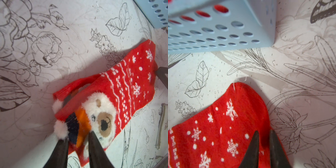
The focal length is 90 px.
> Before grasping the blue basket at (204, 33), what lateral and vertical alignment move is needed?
Shift 0.055 metres to the left and 0.087 metres up.
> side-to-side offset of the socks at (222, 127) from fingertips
Roughly 0.053 metres to the left for the socks at (222, 127).
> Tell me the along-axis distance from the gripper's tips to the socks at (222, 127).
The socks at (222, 127) is 0.019 metres ahead.
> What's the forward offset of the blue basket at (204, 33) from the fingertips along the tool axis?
Approximately 0.032 metres.
